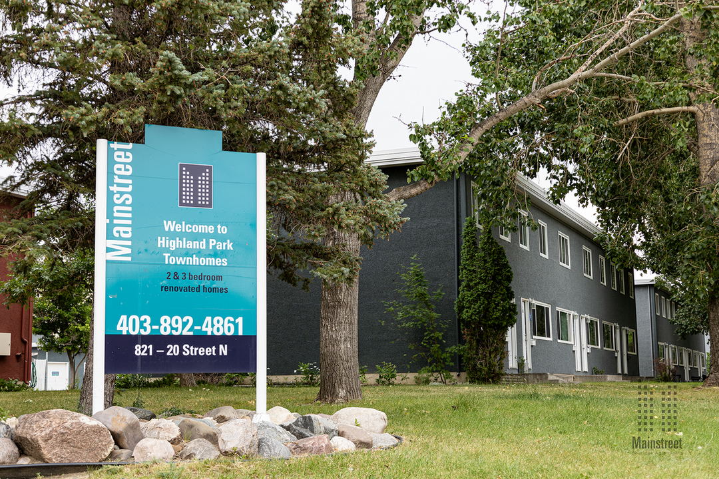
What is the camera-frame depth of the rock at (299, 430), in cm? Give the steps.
Opposite edges: (279, 425), (314, 435)
True size across the view ≈ 35.1 cm
Size in the image = √((314 - 279)² + (435 - 425)²) = 36 px
Focal length ≈ 670 px
Depth = focal length × true size / size in the image = 670 × 35.1 / 36 = 653.2 cm
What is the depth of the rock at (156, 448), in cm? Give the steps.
Opposite edges: (132, 454), (174, 452)
True size across the view ≈ 33.8 cm
Size in the image = √((174 - 132)² + (454 - 452)²) = 42 px
Depth = focal length × true size / size in the image = 670 × 33.8 / 42 = 539.2 cm
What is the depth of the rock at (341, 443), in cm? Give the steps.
Opposite edges: (330, 444), (354, 444)
True size across the view ≈ 20.9 cm
Size in the image = 354 - 330 = 24 px
Depth = focal length × true size / size in the image = 670 × 20.9 / 24 = 583.5 cm
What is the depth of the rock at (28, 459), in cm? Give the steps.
Opposite edges: (16, 463), (43, 463)
True size across the view ≈ 21.3 cm
Size in the image = 43 - 16 = 27 px
Depth = focal length × true size / size in the image = 670 × 21.3 / 27 = 528.6 cm
